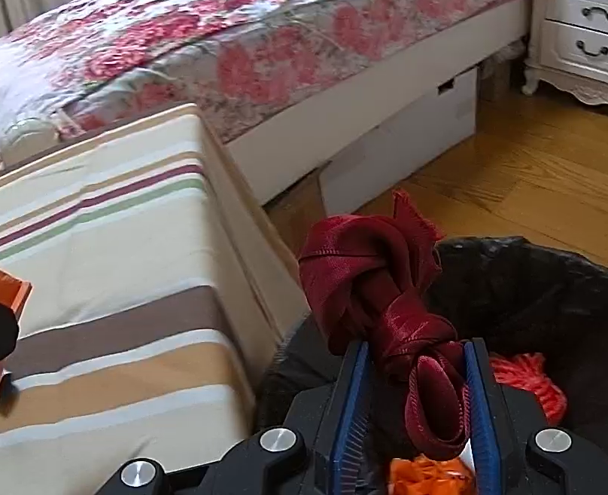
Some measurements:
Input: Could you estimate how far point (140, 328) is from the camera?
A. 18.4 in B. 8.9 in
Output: B
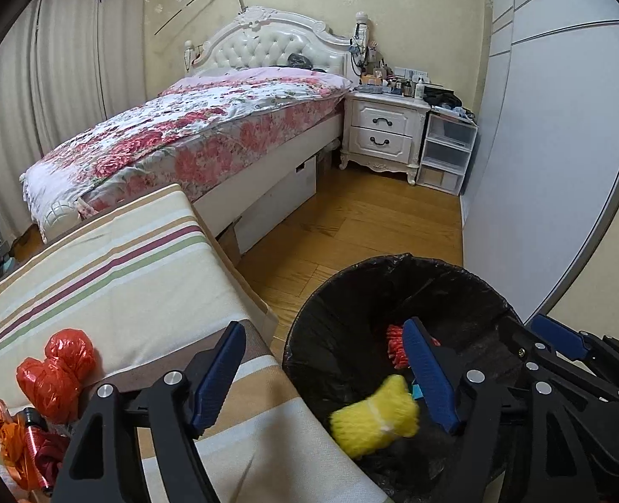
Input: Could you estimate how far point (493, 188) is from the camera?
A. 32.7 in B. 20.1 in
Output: A
